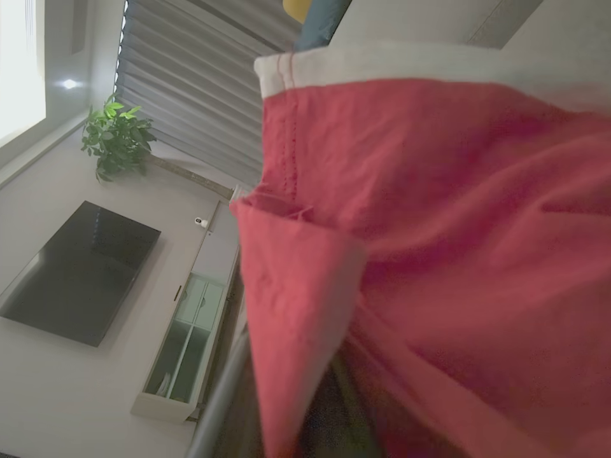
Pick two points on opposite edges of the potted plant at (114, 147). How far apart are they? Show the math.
Physical size ≈ 76.3 cm
Edges: (105, 180), (126, 110)
Size in the image = √((126 - 105)² + (180 - 110)²) = 73 px
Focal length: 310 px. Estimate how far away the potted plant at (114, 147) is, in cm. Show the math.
Distance = focal length · physical size / size in the image = 310 · 76.3 / 73 = 324.0 cm
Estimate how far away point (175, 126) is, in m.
3.895
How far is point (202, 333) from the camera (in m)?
2.303
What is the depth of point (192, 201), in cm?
353.2
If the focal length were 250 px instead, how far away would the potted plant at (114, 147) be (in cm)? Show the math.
Distance = focal length · physical size / size in the image = 250 · 76.3 / 73 = 261.3 cm
